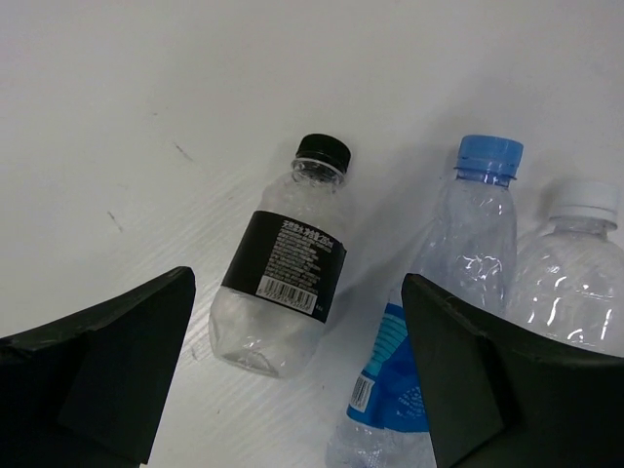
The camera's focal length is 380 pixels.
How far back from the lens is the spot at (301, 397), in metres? Depth: 0.250 metres.
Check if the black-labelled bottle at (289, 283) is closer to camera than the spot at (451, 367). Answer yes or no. no
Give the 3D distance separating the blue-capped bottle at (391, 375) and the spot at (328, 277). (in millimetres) I'd say 60 millimetres.
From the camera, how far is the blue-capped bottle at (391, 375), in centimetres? 19.6 centimetres, roughly.
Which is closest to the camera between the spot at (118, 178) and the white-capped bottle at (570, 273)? The white-capped bottle at (570, 273) is in front.
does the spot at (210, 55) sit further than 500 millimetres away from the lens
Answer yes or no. no
